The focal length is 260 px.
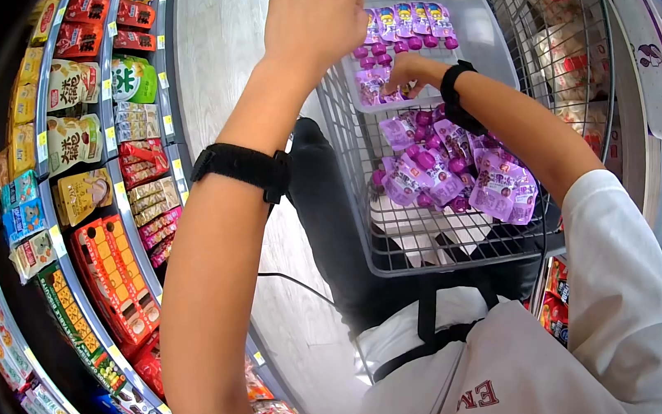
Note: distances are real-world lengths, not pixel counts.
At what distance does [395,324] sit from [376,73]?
491 millimetres

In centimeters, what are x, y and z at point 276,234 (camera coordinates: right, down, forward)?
(-24.5, 11.9, 112.0)

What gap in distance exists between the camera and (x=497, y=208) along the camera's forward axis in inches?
13.54

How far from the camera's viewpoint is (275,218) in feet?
3.57

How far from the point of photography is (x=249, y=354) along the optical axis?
118.8 cm

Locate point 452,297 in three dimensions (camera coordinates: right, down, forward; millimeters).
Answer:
(219, 162, 403)

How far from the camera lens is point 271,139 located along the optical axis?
15.6 centimetres

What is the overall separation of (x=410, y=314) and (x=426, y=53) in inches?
21.98

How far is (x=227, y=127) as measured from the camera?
161mm

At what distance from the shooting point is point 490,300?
0.39m

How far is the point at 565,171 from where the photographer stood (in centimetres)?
15.0

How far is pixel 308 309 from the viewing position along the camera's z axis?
4.108 ft

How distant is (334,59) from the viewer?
0.604 ft

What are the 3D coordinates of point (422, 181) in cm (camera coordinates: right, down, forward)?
(16.4, -4.9, 43.5)
